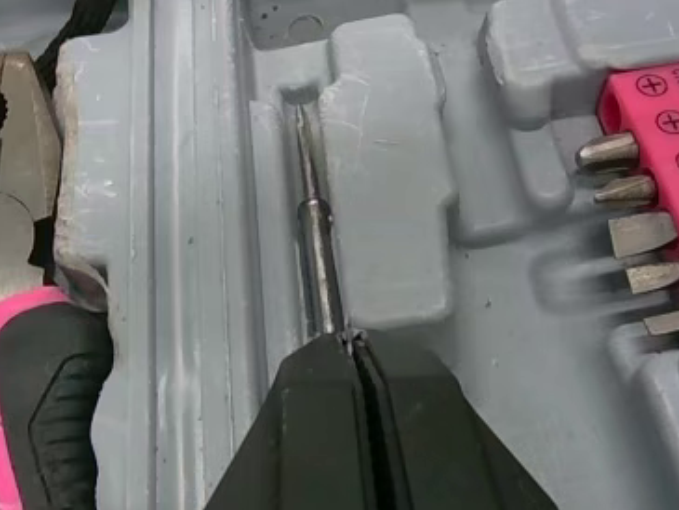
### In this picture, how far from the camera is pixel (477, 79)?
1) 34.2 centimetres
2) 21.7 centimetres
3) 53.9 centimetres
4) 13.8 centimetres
4

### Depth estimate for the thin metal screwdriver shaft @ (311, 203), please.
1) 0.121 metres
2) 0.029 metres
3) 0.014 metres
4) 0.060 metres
1

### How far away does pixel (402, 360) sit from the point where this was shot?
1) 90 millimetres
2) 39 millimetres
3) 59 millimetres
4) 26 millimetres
1

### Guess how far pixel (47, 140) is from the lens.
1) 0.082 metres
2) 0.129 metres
2

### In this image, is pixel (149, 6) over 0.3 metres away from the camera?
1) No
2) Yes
1

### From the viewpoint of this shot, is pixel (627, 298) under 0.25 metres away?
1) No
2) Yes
2

